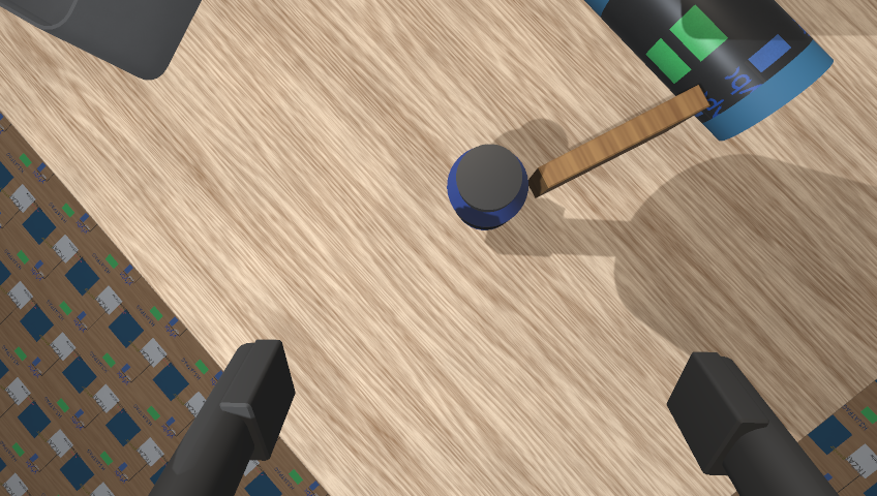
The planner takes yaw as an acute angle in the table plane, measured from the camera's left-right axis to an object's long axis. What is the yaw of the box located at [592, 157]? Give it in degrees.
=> 27
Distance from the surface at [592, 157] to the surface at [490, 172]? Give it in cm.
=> 7
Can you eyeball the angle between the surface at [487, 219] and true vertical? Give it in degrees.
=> 25
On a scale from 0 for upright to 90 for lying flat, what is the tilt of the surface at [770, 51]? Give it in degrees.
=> 82
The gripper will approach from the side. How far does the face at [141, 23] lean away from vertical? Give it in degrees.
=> 0
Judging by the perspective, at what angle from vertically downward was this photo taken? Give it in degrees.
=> 6
